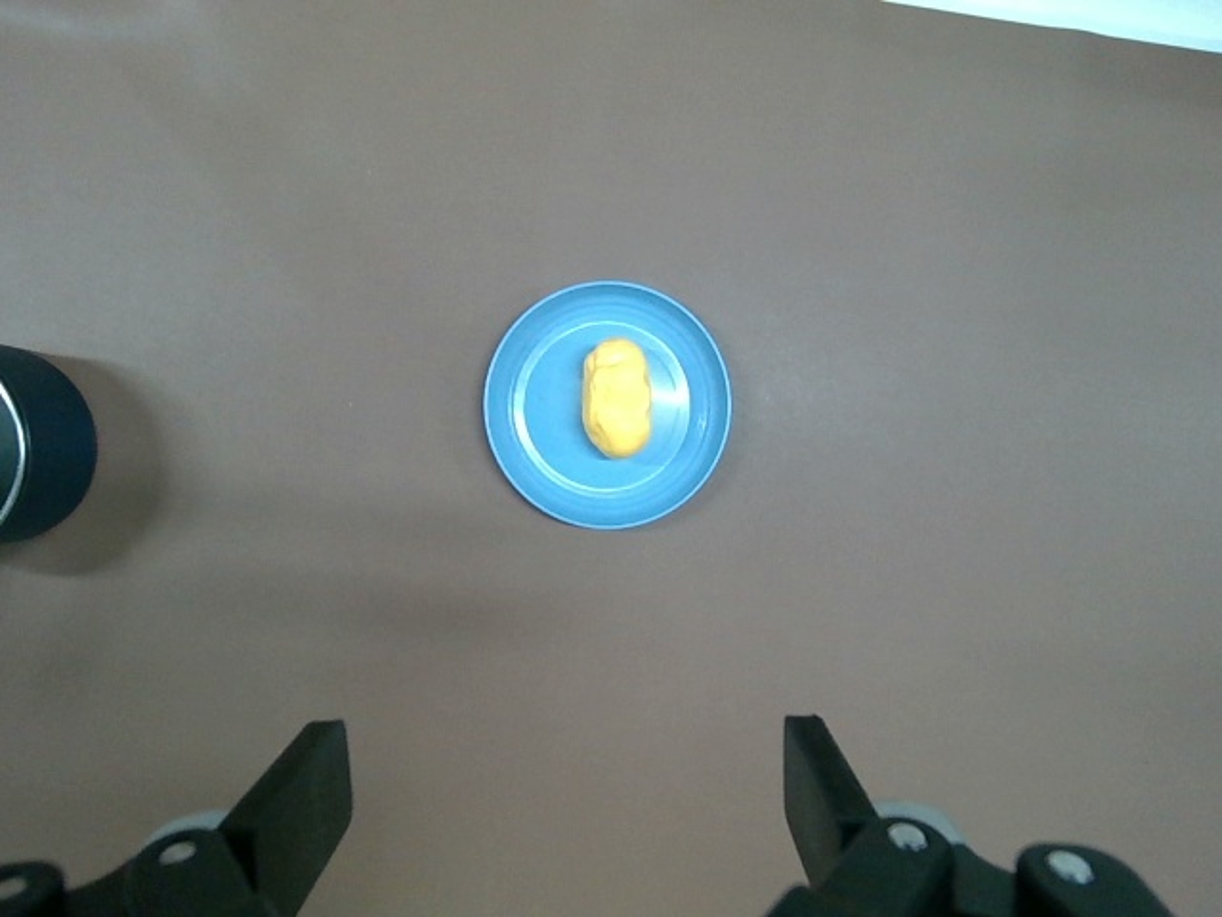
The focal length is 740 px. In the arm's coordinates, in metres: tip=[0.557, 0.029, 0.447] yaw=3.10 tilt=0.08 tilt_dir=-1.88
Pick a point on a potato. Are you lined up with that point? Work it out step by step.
Potato: at (615, 400)
Where the gripper would land: (585, 517)
Error right in the image ≈ 0.025 m
Error up in the image ≈ 0.092 m
Image right, in the arm's axes = (cos(yaw), sin(yaw)) = (cos(3.10), sin(3.10)) = (-0.999, 0.042)
Image up, in the arm's axes = (-sin(yaw), cos(yaw)) = (-0.042, -0.999)
Move = error right × image right + error up × image up = 0.025 × (-0.999, 0.042) + 0.092 × (-0.042, -0.999) = (-0.029, -0.091) m
Target = tip + move = (0.557, 0.029) + (-0.029, -0.091) = (0.528, -0.062) m
Length of the move = √((-0.029)² + (-0.091)²) = 0.096 m
Lined up (within 0.02 m)? 0.096 ≥ 0.02, so no
